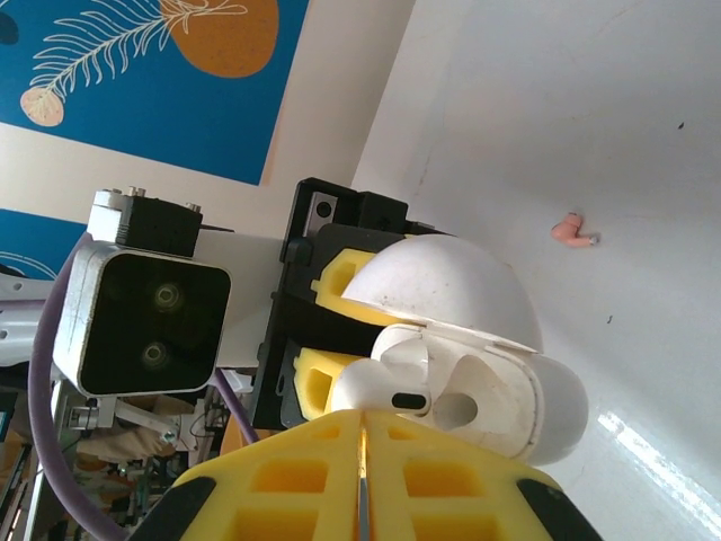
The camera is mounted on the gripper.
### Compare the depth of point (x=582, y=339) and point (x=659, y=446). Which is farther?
point (x=582, y=339)

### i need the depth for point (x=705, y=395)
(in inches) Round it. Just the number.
9

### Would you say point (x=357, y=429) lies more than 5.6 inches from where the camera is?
No.

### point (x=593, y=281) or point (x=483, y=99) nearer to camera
point (x=593, y=281)

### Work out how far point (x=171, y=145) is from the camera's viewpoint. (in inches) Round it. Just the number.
26

